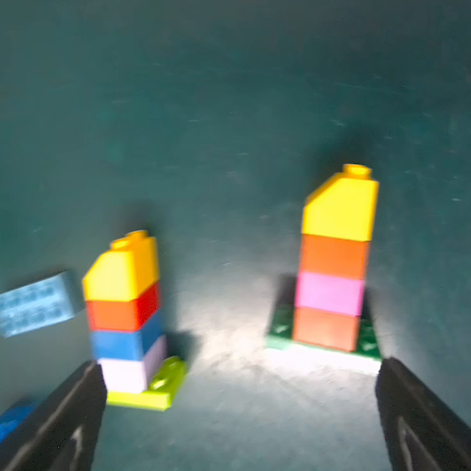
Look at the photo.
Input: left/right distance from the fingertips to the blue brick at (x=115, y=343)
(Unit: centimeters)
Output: 7.6 centimeters left
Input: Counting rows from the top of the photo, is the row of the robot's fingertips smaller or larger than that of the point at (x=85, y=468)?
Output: smaller
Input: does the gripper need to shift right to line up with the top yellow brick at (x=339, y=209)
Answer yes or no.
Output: yes
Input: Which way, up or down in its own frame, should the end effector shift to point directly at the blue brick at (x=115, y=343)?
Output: down
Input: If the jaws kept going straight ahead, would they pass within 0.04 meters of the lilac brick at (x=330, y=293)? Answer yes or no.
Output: no
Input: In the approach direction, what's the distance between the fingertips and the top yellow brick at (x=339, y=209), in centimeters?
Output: 8.0 centimeters
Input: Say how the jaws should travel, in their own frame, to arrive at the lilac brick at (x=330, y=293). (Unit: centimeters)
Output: 5.0 centimeters right; 3.0 centimeters down; 6.9 centimeters forward
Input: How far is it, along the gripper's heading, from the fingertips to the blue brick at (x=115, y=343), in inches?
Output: 3.2 inches
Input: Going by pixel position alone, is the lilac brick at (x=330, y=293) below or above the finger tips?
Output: above
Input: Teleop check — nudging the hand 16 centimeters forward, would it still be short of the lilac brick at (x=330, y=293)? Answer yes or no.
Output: no
